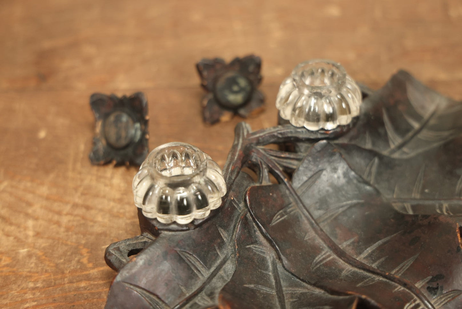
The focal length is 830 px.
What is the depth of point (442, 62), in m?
0.667
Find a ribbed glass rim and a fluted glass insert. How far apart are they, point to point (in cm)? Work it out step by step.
Ribbed glass rim: at (180, 176), depth ≈ 44.5 cm
Fluted glass insert: at (178, 184), depth ≈ 44.2 cm
Difference across the image ≈ 0.4 cm
Depth difference = 44.5 - 44.2 = 0.3 cm
Distance = sqrt(difference across the image^2 + depth difference^2) = sqrt(0.4^2 + 0.3^2) = 0.5 cm
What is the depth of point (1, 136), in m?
0.602
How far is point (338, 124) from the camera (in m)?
0.503
